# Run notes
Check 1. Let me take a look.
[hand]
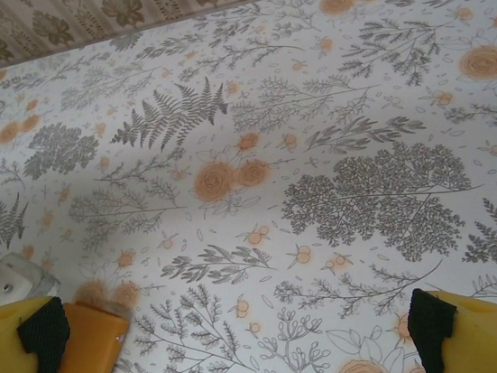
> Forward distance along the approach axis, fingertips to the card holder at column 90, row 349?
14.5 centimeters
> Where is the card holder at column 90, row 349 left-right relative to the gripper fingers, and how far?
12.6 centimeters left
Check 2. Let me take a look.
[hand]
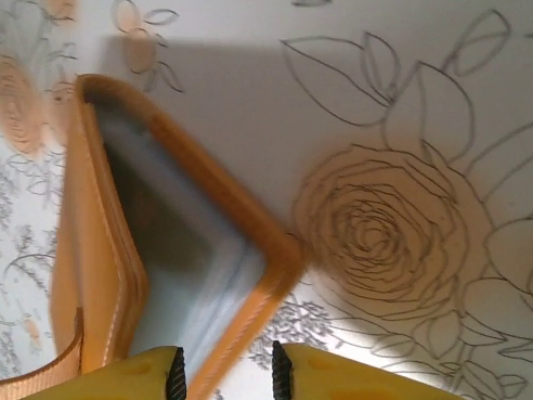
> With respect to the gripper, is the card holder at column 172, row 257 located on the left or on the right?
left
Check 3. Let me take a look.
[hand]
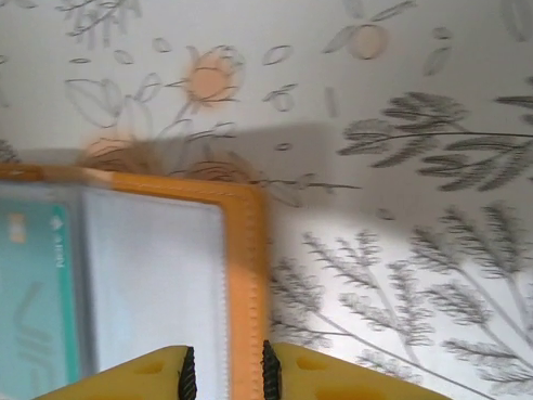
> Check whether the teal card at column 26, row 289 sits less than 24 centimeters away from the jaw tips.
yep
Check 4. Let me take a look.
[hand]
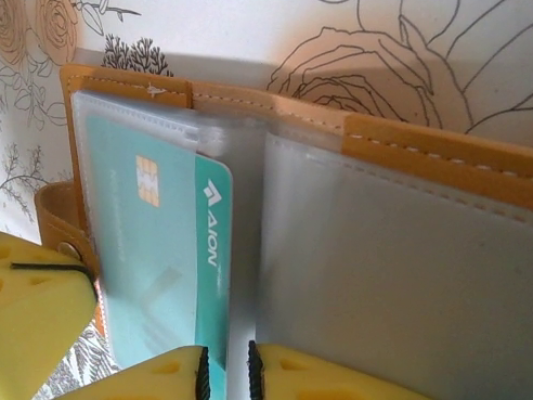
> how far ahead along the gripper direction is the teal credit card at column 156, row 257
1.8 centimeters
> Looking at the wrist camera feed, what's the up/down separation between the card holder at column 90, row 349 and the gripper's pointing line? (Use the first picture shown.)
19.6 centimeters down
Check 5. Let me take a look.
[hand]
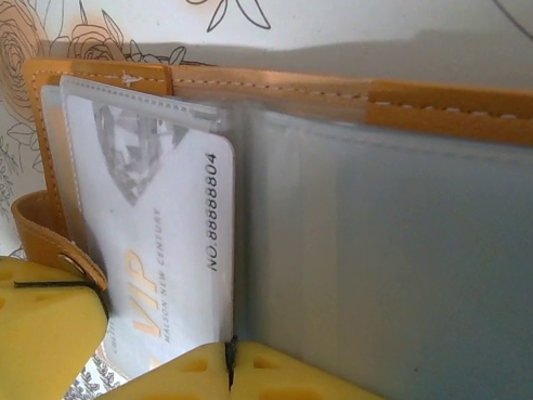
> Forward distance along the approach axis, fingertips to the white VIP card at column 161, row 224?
1.4 centimeters
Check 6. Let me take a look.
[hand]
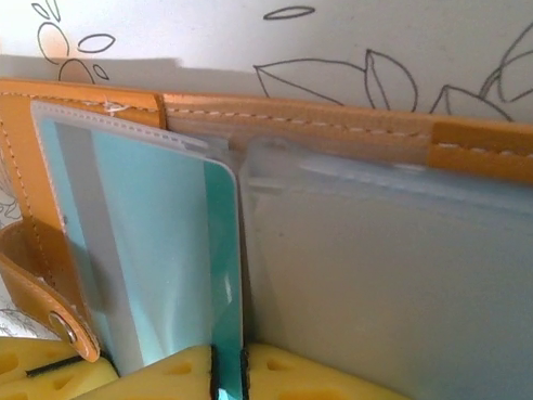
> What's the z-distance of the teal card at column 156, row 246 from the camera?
8.8 centimeters
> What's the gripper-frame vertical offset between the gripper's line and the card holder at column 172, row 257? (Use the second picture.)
0.8 centimeters up
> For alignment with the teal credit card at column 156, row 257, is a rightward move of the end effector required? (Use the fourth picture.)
nope
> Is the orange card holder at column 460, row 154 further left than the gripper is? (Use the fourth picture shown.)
nope
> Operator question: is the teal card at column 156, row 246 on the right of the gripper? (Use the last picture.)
nope
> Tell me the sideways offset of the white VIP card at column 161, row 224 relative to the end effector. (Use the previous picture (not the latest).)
1.5 centimeters left
